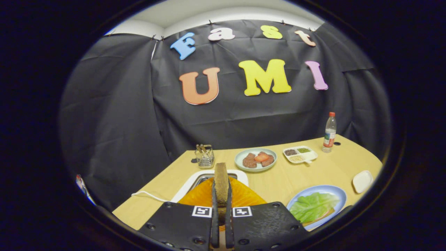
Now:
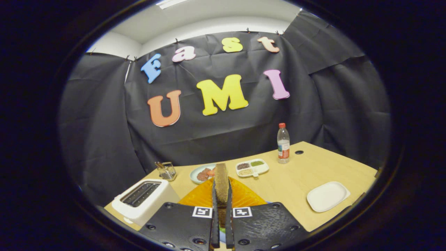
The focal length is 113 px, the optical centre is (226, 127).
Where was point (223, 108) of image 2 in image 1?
[267, 91]
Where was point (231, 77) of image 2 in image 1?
[275, 61]
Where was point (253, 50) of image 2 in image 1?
[292, 40]
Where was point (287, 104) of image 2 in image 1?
[324, 96]
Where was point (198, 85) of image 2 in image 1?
[240, 64]
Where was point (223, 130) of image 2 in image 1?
[266, 113]
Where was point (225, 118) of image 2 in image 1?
[268, 101]
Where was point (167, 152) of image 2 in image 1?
[199, 133]
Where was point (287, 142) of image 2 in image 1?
[334, 131]
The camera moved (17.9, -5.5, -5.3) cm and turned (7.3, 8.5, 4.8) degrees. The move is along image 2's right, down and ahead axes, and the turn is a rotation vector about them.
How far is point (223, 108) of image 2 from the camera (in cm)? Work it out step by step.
In image 1: (267, 91)
Lens distortion: too large to triangulate
Depth by eye ~ 83.3 cm
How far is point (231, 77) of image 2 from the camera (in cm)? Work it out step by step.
In image 1: (275, 61)
Lens distortion: too large to triangulate
Depth by eye ~ 81.2 cm
